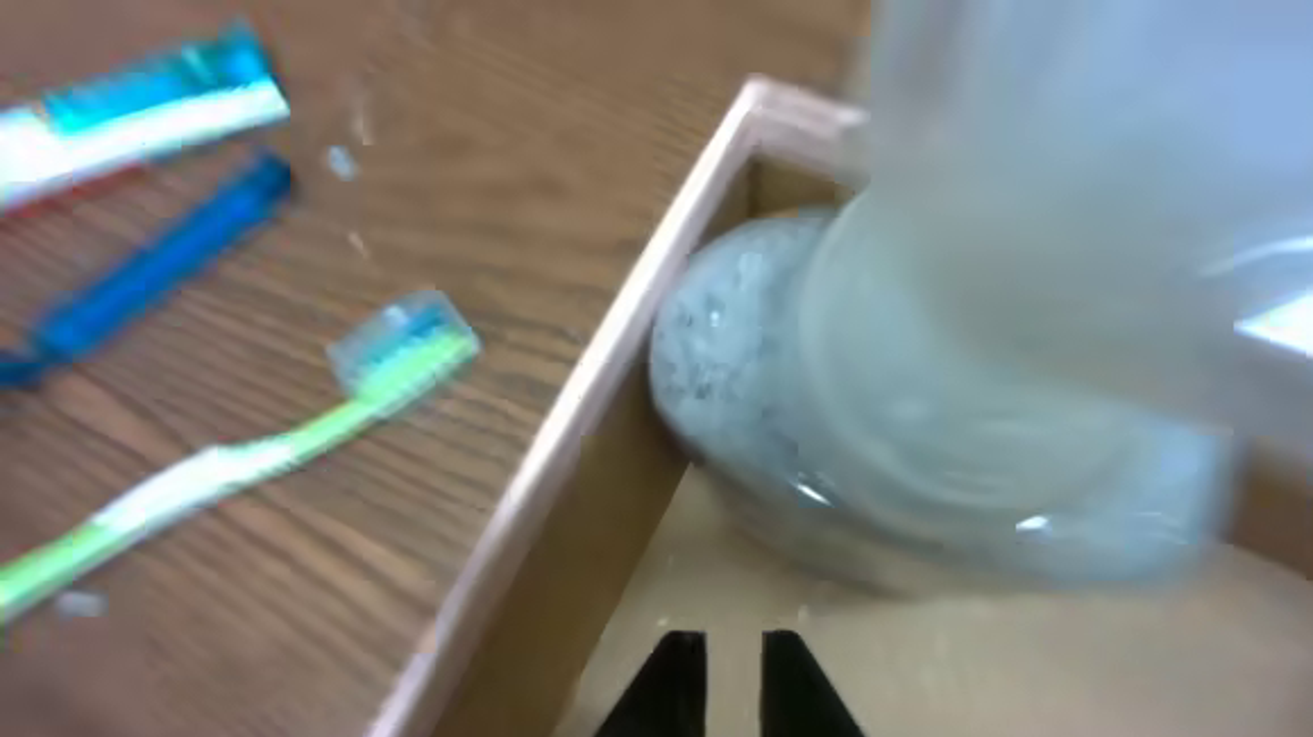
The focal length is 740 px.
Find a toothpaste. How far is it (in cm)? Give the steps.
Pixel: (193, 94)
Edge pixels: (115, 72), (145, 160)
Apparent size = sqrt((145 - 115)**2 + (160 - 72)**2) = 93 px
Actual size ~ 2.8 cm
Distance from the camera = focal length * actual size / apparent size = 740 * 2.8 / 93 = 22.3 cm
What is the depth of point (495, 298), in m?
0.220
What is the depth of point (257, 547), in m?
0.202
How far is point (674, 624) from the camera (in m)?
0.190
